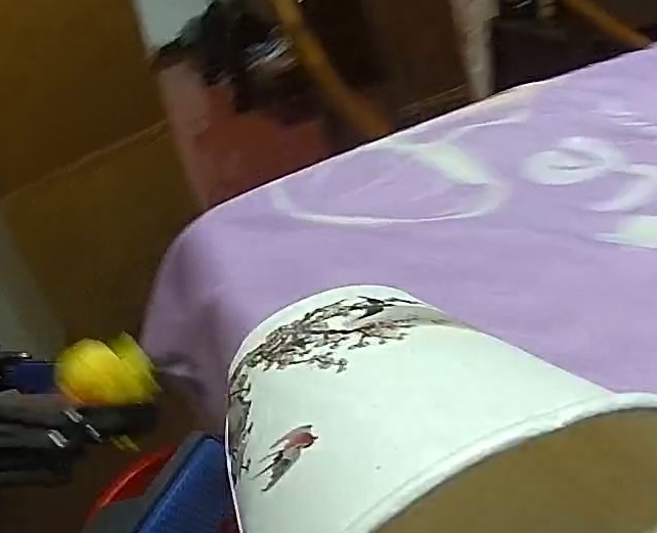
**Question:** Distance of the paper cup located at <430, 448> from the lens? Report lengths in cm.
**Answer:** 7.8

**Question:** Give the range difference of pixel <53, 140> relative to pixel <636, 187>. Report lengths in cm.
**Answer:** 109.1

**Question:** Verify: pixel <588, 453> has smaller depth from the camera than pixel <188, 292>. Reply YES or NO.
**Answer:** YES

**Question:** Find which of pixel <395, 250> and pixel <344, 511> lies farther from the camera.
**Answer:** pixel <395, 250>

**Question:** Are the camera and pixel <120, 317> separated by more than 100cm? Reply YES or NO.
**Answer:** YES

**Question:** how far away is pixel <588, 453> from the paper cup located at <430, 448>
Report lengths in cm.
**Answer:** 5.5

